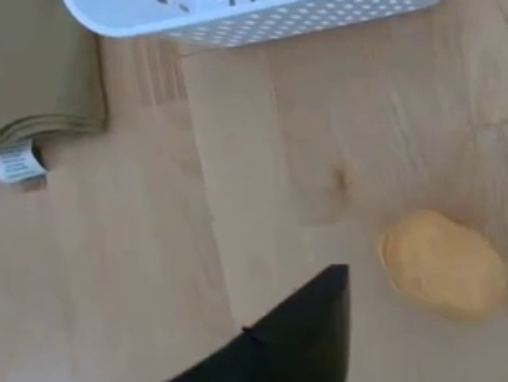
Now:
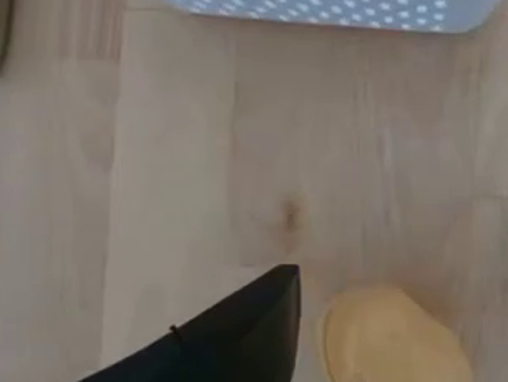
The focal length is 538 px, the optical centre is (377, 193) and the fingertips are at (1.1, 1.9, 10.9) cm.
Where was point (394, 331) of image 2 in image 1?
[435, 243]
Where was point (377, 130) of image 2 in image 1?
[388, 97]
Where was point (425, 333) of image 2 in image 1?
[459, 239]
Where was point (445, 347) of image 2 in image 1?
[478, 248]
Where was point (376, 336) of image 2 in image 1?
[422, 249]
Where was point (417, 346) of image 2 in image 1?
[454, 250]
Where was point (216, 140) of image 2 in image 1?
[272, 137]
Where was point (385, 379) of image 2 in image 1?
[435, 276]
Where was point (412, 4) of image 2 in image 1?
[384, 0]
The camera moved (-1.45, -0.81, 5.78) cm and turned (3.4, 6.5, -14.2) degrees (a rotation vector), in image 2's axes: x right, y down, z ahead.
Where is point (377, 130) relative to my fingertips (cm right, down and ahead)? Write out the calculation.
In image 1: (388, 97)
Lens distortion: small
With the camera's turn undone = (388, 97) rotated by (-3.4, -6.5, 14.2) degrees = (347, 127)
Shift in x = 347 - 377 = -30 px
Pixels from centre = 347 - 377 = -30 px
Depth = (focal length * move right - pixels from centre * move ahead) / shift = (538 * (-1.45) - (-30) * 5.78) / (-30) = (-780.1 - (-173.4)) / (-30) = -606.7 / (-30) = 20.2 cm
Right of the camera = (x - centre x) * depth / focal length = (377 - 377) * 20.2 / 538 = 0.0 cm
Down from the camera = (y - centre y) * depth / focal length = (130 - 193) * 20.2 / 538 = -2.4 cm
From the fingertips = (right, down, depth) - fingertips = (0.0, -2.4, 20.2) - (1.1, 1.9, 10.9) = (-1.1, -4.3, 9.3) cm
Between the fingers? no
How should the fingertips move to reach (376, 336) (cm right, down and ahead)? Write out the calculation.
In image 1: (422, 249)
Lens distortion: small
With the camera's turn undone = (422, 249) rotated by (-3.4, -6.5, 14.2) degrees = (342, 283)
Shift in y = 283 - 336 = -53 px
Pixels from centre = 283 - 193 = 90 px
Depth = (focal length * move down - pixels from centre * move ahead) / shift = (538 * (-0.81) - 90 * 5.78) / (-53) = (-435.78 - 520.2) / (-53) = -955.98 / (-53) = 18.0 cm
Right of the camera = (x - centre x) * depth / focal length = (376 - 377) * 18.0 / 538 = 0.0 cm
Down from the camera = (y - centre y) * depth / focal length = (336 - 193) * 18.0 / 538 = 4.8 cm
From the fingertips = (right, down, depth) - fingertips = (0.0, 4.8, 18.0) - (1.1, 1.9, 10.9) = (-1.1, 2.9, 7.1) cm
Between the fingers? no
